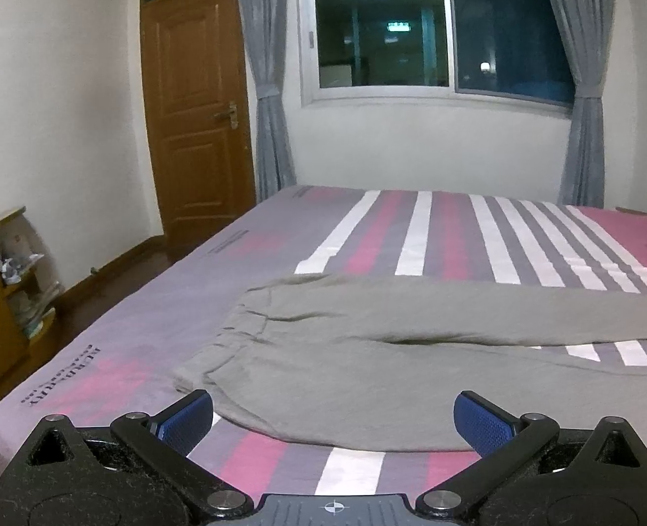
Question: How far would I have to move to get from the spot at pixel 240,360 to the bed sheet near 434,231 in a straight line? No need to be exact.
Answer: Approximately 69 centimetres.

Question: In this picture, how far from the camera is the spot at pixel 142,204? No need to be exact.
Answer: Approximately 254 centimetres.

Question: From where this photo was taken, how far away is the bed sheet near 434,231? No need to be exact.
Answer: Approximately 98 centimetres.

Question: Estimate the true distance between the spot at pixel 359,31 and the wooden door near 197,113. No need to be exact.
Answer: Approximately 117 centimetres.

